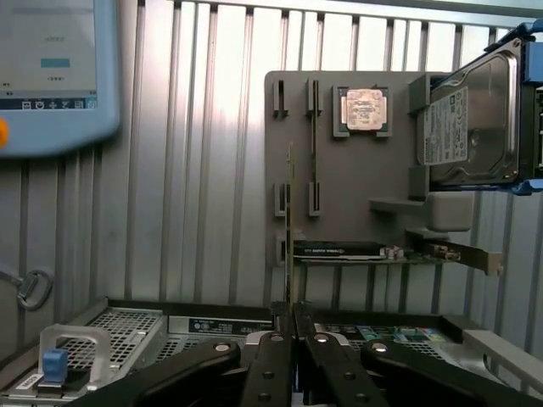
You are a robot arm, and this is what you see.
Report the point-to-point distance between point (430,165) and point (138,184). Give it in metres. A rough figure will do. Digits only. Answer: 0.31
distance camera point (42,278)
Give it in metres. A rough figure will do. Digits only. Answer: 0.37
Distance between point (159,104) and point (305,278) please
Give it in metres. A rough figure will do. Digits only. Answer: 0.25
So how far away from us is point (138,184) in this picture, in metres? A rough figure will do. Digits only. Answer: 0.37
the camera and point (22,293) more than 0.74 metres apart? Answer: No
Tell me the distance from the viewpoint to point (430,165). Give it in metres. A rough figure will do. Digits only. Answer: 0.34
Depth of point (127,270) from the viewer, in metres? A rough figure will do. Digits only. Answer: 0.38
